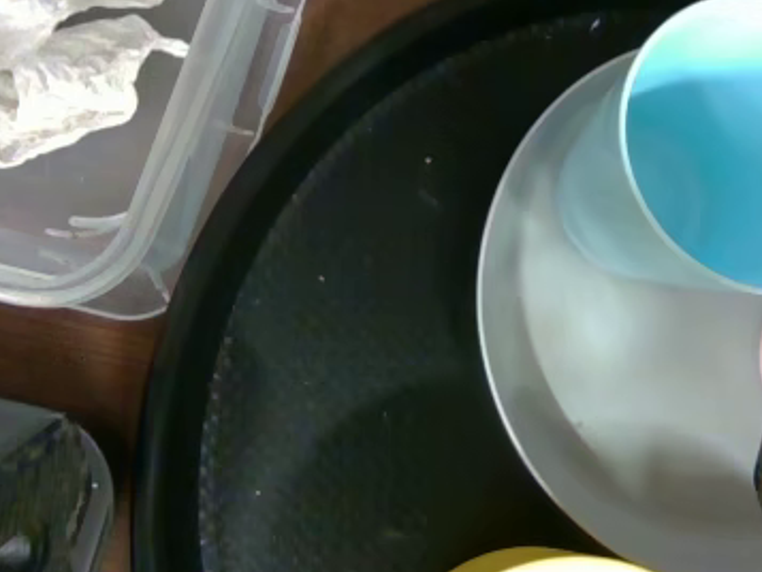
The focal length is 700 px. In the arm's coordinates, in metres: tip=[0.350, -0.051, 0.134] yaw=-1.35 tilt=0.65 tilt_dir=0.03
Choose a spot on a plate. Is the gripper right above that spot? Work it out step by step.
Plate: at (620, 355)
Going straight down, the gripper lands at: (364, 380)
Gap right in the picture ≈ 0.090 m
Gap up in the picture ≈ 0.009 m
Picture right, in the arm's axes = (cos(yaw), sin(yaw)) = (cos(-1.35), sin(-1.35)) = (0.219, -0.976)
Picture up, in the arm's axes = (-sin(yaw), cos(yaw)) = (0.976, 0.219)
Move = gap right × picture right + gap up × picture up = 0.090 × (0.219, -0.976) + 0.009 × (0.976, 0.219) = (0.028, -0.086) m
Target = tip + move = (0.350, -0.051) + (0.028, -0.086) = (0.378, -0.137) m
Distance to move = √(0.028² + (-0.086)²) = 0.090 m
Lined up (within 0.02 m)? 0.090 ≥ 0.02, so no
